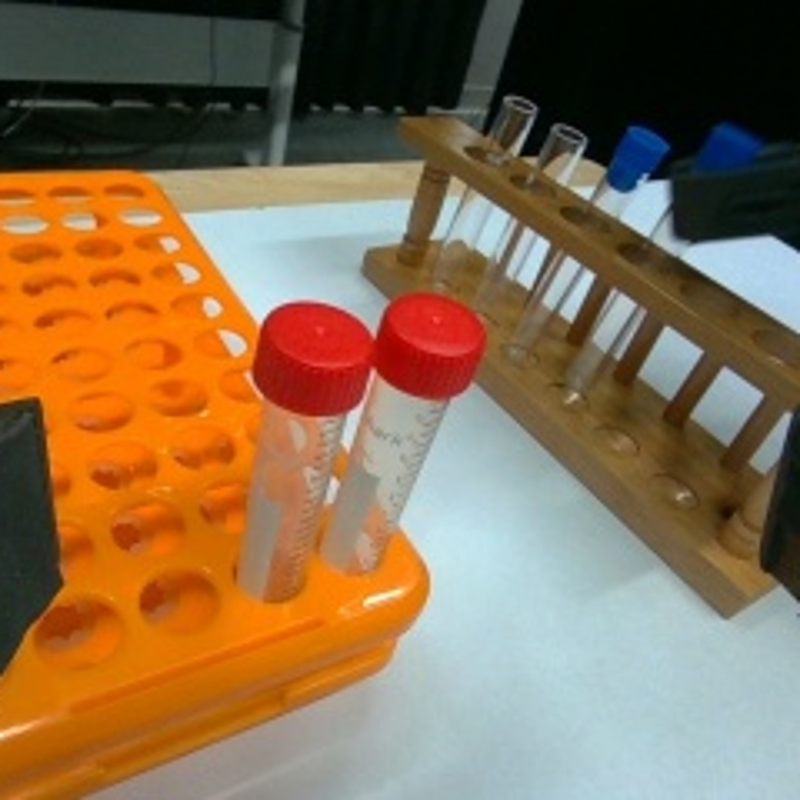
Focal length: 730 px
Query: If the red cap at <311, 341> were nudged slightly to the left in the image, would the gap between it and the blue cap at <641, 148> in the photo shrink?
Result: no
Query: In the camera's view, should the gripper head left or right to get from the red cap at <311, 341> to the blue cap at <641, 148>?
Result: right
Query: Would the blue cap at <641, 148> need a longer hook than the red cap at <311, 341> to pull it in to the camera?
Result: yes
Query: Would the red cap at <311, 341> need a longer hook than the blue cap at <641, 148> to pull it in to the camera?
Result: no
